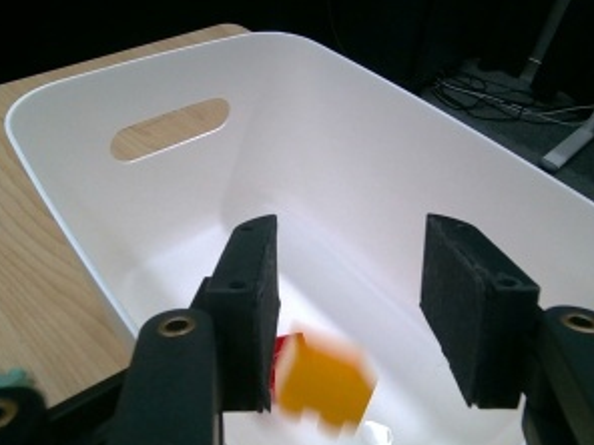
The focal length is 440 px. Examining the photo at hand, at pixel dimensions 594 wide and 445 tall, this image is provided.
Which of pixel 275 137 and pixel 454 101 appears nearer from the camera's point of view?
pixel 275 137

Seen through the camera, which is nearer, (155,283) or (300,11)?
(155,283)

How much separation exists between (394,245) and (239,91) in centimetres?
14.7

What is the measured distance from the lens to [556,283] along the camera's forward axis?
0.684ft

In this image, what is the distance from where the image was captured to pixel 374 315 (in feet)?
1.01

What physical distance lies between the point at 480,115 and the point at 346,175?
1.70 meters

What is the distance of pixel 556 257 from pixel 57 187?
0.834 ft

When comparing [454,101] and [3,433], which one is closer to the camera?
[3,433]

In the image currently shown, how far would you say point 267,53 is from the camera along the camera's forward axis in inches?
11.15

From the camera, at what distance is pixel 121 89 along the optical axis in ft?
0.79

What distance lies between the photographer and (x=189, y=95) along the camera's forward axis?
271 mm

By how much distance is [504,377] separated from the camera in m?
0.07

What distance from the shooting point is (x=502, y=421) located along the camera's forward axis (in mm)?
259

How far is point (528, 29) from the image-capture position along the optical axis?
1.88m

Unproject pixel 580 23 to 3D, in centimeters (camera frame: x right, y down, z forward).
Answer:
(113.3, -79.6, 167.3)

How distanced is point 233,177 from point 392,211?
0.13m

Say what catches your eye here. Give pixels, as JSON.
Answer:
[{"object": "orange brick", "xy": [326, 385]}]

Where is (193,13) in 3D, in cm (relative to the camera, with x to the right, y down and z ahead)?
(-25.2, -51.4, 107.0)
